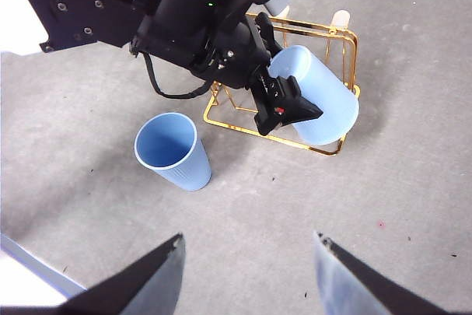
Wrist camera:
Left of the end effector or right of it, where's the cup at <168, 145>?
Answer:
left
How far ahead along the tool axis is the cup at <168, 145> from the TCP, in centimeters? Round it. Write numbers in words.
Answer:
thirty-eight centimetres
